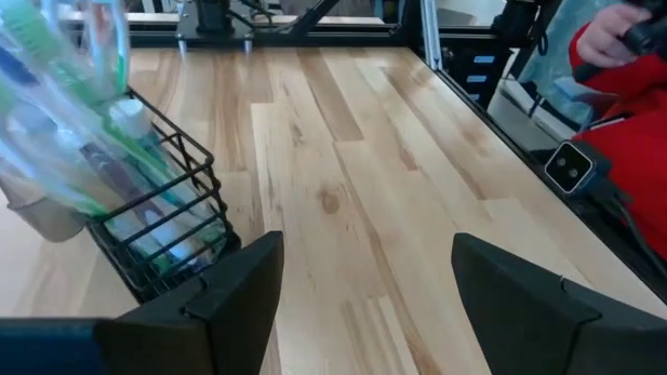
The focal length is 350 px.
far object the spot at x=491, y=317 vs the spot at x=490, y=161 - the spot at x=490, y=161
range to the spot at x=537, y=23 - 72 cm
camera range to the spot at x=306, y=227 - 32 cm
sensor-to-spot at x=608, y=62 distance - 39 cm
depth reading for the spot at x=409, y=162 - 41 cm
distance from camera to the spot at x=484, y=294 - 9 cm
